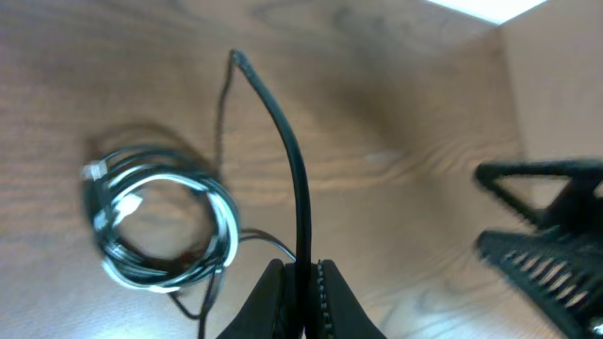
**Question:** Which would the camera see as farther away: pixel 195,227 or pixel 460,319?
(a) pixel 460,319
(b) pixel 195,227
**Answer:** (a) pixel 460,319

**Question:** Please tell me the depth of pixel 471,113 as seen from the camera.
(a) 31.9 cm
(b) 266.4 cm
(c) 64.7 cm
(d) 131.3 cm
**Answer:** (c) 64.7 cm

**Question:** Not the pixel distance, the real one: how far is pixel 445,177 from pixel 460,319?
(a) 25.3 cm
(b) 45.2 cm
**Answer:** (a) 25.3 cm

**Question:** I'd like the distance from the camera to pixel 359,205.
(a) 62.8 cm
(b) 44.4 cm
**Answer:** (b) 44.4 cm

**Question:** How far is pixel 464,180 from where the picture was taken?
(a) 155.8 cm
(b) 251.4 cm
(c) 96.5 cm
(d) 59.8 cm
**Answer:** (d) 59.8 cm

**Question:** how far away is pixel 484,71 from the camera in this shot
(a) 318.0 cm
(b) 33.3 cm
(c) 70.6 cm
(d) 149.9 cm
**Answer:** (c) 70.6 cm

**Question:** Where along the depth axis is pixel 445,177, counting from the camera?
(a) 56.5 cm
(b) 29.1 cm
**Answer:** (a) 56.5 cm

